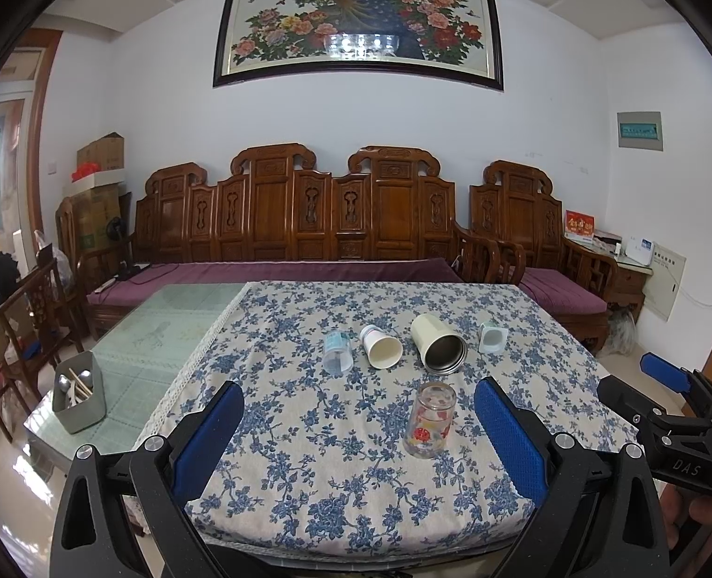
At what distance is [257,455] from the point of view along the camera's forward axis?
35.3cm

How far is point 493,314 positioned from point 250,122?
65.35 inches

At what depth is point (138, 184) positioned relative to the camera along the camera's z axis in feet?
5.061

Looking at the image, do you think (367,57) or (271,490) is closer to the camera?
(271,490)

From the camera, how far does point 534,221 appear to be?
155.1 cm

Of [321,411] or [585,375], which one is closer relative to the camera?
[321,411]

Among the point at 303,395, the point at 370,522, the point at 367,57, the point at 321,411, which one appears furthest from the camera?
the point at 367,57

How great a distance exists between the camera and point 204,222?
1.581 meters

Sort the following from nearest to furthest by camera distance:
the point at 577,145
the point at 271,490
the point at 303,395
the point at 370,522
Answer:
the point at 370,522
the point at 271,490
the point at 303,395
the point at 577,145

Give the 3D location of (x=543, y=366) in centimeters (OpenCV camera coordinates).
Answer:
(42.8, 17.3, 53.5)

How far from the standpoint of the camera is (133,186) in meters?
1.543

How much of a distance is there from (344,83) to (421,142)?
0.588m

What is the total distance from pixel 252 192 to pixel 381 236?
0.801m

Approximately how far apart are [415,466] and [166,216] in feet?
6.487

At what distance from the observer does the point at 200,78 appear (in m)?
1.309

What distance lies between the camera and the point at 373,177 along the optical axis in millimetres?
1538

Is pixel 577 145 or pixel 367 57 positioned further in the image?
pixel 577 145

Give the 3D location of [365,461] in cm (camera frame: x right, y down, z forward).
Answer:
(1.2, 24.4, 35.5)

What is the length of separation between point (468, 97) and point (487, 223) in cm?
81.8

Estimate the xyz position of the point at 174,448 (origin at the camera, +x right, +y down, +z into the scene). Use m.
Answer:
(-0.056, 0.048, 0.065)

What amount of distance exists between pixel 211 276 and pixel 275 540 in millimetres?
1356

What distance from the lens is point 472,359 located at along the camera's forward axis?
1.894 feet

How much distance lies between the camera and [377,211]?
1575 millimetres
